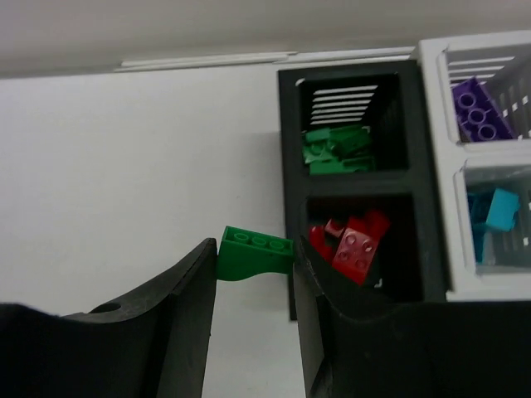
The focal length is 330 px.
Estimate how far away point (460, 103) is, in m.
0.28
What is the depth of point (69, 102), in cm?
41.2
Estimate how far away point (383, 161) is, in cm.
29.5
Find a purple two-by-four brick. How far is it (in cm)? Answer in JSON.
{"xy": [479, 119], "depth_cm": 27.8}
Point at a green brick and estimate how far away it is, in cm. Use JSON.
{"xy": [250, 253], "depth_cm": 13.7}
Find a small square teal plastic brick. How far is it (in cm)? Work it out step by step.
Pixel: (494, 207)
Edges: (494, 190), (494, 230)
Apparent size = 230 - 190 = 40 px
True size ≈ 3.4 cm
Depth = focal length × true size / apparent size = 330 × 3.4 / 40 = 28.1 cm
